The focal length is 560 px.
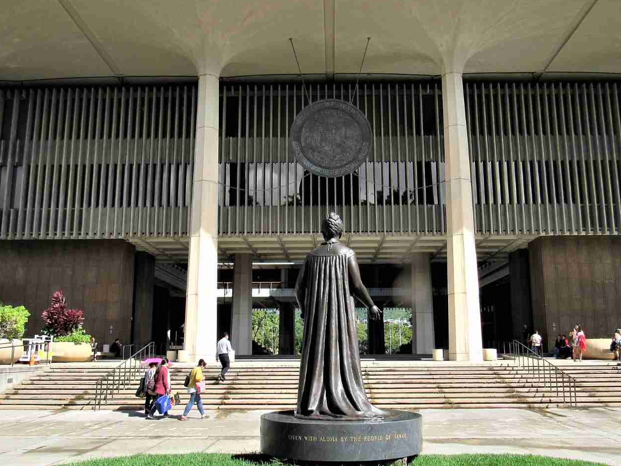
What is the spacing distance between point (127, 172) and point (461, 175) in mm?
15935

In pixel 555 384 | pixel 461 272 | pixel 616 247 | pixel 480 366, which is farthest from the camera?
pixel 616 247

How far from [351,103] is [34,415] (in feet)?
61.1

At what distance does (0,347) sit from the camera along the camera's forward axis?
61.3 feet

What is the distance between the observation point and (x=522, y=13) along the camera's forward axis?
2273 centimetres

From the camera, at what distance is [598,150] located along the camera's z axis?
27.0 meters

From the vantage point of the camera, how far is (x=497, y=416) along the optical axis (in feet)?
42.1

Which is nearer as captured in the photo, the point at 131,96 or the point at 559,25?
the point at 559,25

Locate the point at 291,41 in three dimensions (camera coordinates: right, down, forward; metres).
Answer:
(-0.83, -8.46, 25.18)

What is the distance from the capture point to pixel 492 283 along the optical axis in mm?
41692

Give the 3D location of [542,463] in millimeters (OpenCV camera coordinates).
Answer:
(2710, 2695, 6370)

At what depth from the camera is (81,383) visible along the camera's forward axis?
1736cm

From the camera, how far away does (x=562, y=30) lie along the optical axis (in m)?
23.9

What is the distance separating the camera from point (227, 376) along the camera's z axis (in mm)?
17928

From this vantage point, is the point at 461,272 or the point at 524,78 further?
the point at 524,78

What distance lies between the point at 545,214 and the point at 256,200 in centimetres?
1399

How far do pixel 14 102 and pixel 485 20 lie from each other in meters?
22.9

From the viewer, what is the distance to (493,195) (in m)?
27.0

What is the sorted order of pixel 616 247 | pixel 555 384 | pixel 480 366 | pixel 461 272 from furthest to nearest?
pixel 616 247 > pixel 461 272 > pixel 480 366 > pixel 555 384

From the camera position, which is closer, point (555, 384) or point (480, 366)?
point (555, 384)

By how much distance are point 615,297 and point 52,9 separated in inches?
1119

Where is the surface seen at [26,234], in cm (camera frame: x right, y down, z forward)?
(-1351, 9, 2720)

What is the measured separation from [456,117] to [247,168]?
1033 centimetres
